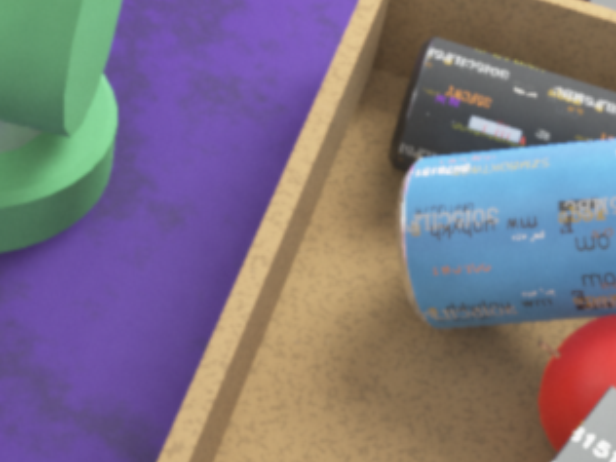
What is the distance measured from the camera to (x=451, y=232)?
0.659m

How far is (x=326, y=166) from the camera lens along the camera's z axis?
743 millimetres

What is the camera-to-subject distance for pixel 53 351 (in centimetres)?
67.5

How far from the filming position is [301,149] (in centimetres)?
67.3

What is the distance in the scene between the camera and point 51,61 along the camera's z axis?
63.8 centimetres

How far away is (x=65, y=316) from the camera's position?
689mm

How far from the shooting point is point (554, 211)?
64.2 cm

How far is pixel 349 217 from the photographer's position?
0.754 metres

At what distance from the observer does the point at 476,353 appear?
706mm
